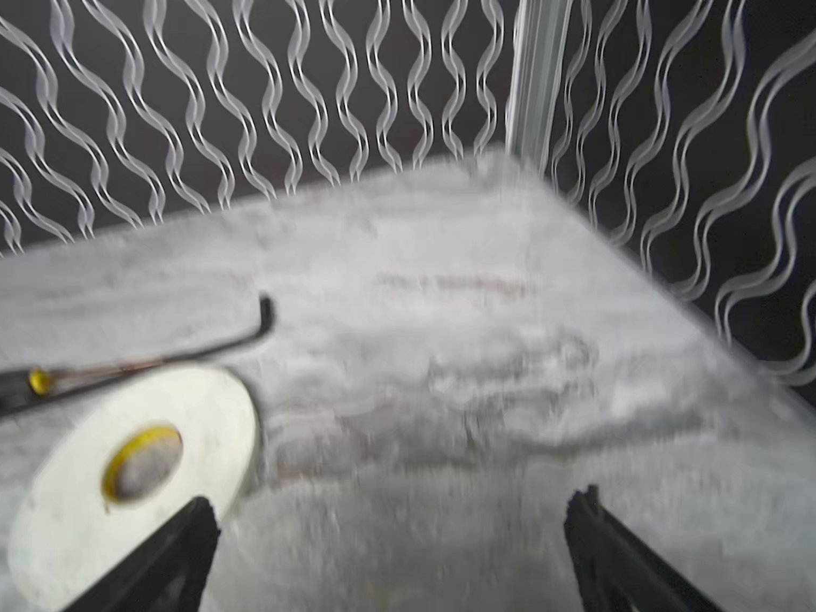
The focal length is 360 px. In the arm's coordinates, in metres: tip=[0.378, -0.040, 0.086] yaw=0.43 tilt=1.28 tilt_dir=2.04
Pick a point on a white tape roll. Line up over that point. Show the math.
White tape roll: pixel (75, 531)
Going straight down, the gripper lands at: (408, 590)
Gap right in the picture ≈ -0.158 m
Gap up in the picture ≈ 0.025 m
Picture right, in the arm's axes = (cos(yaw), sin(yaw)) = (cos(0.43), sin(0.43)) = (0.909, 0.417)
Picture up, in the arm's axes = (-sin(yaw), cos(yaw)) = (-0.417, 0.909)
Move = gap right * picture right + gap up * picture up = -0.158 * (0.909, 0.417) + 0.025 * (-0.417, 0.909) = (-0.154, -0.043) m
Target = tip + move = (0.378, -0.040) + (-0.154, -0.043) = (0.224, -0.083) m
Length of the move = sqrt((-0.154)^2 + (-0.043)^2) = 0.160 m
Lined up already (within 0.02 m)? 0.160 >= 0.02, so no
